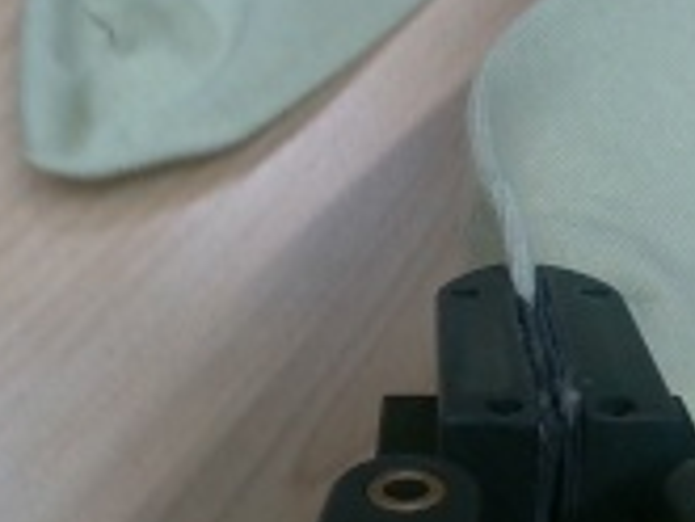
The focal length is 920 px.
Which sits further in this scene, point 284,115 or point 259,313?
point 284,115

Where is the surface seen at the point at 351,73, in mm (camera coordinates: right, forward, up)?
(2, 210, 42)

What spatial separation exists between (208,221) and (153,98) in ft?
0.103

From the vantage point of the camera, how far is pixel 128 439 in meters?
0.170

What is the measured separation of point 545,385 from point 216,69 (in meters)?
0.142

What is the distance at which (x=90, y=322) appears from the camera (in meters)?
0.180

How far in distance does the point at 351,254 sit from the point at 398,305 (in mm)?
15

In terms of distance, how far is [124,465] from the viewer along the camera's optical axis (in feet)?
0.550

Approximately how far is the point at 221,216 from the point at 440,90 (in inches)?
2.30

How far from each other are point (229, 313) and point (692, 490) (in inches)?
4.88

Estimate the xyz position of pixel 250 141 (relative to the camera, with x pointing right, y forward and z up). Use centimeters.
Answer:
(-2.0, 20.0, 2.5)

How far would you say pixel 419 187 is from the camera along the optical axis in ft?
0.650

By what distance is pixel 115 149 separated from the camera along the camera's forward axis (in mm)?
195

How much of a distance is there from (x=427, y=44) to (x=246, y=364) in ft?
0.290

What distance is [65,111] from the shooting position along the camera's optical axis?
19.8 cm

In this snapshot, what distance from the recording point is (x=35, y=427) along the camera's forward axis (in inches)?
6.69

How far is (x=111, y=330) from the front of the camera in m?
0.179

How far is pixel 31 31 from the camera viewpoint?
206 millimetres

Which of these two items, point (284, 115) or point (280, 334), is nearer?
point (280, 334)

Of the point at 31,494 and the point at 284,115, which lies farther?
the point at 284,115

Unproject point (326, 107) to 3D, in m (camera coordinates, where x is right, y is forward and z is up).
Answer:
(-0.004, 0.206, 0.034)
